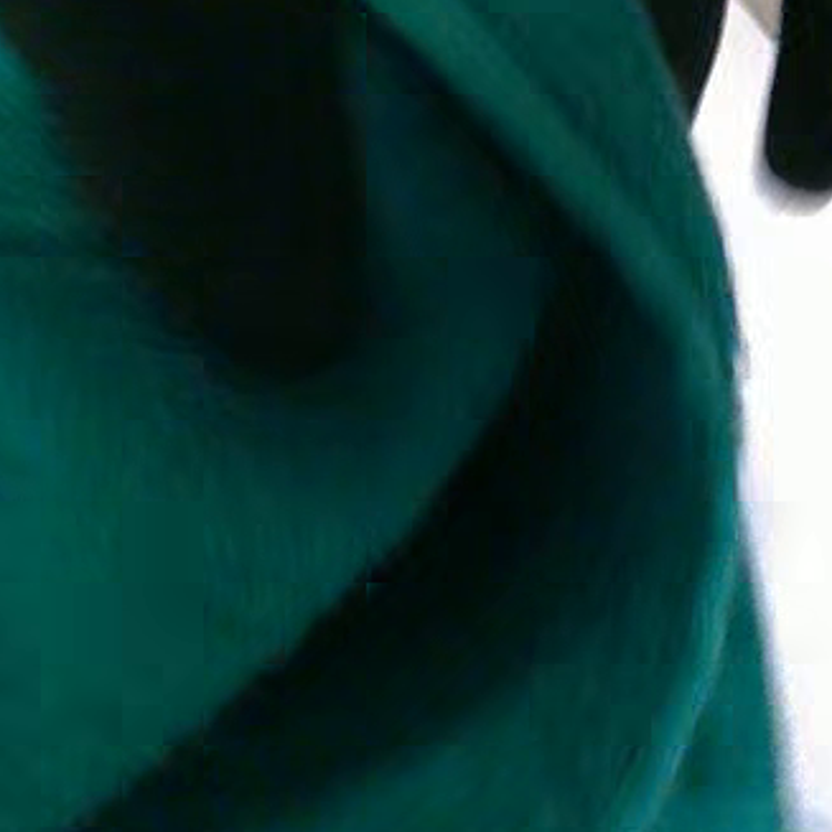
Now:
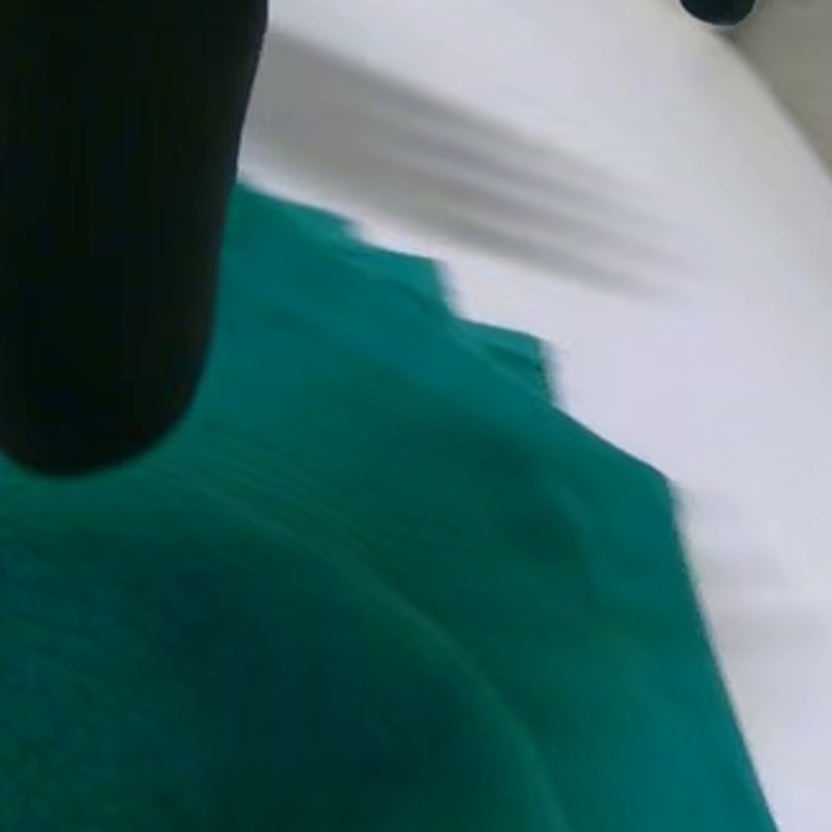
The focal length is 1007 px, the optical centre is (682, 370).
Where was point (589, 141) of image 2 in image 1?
out of view
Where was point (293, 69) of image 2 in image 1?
out of view
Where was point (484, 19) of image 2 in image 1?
out of view
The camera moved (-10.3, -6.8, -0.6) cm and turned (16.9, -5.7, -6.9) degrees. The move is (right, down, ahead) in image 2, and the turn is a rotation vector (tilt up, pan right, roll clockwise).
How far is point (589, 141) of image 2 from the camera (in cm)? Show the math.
Same point in image 1: out of view, so can't triangulate
Depth by eye ≈ 51.1 cm
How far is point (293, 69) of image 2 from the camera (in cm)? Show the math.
Same point in image 1: out of view, so can't triangulate
Depth by eye ≈ 36.4 cm
